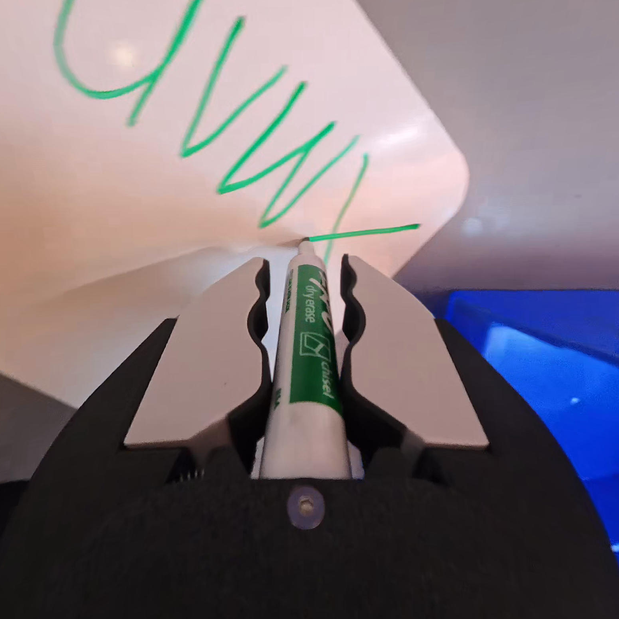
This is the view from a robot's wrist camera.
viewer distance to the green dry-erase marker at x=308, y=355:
0.08 m
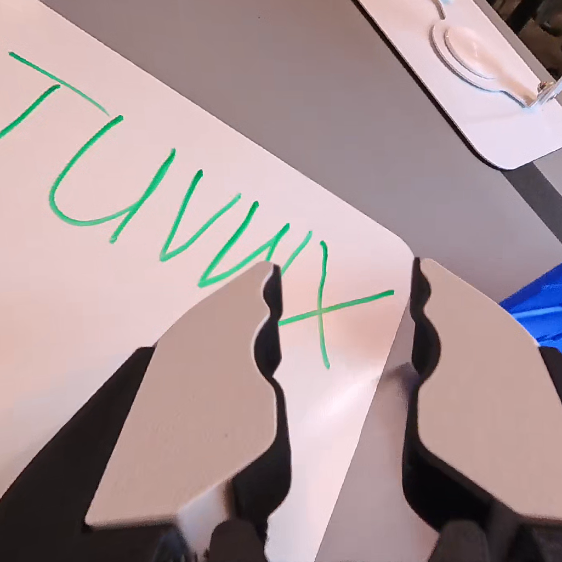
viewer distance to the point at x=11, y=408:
0.17 m
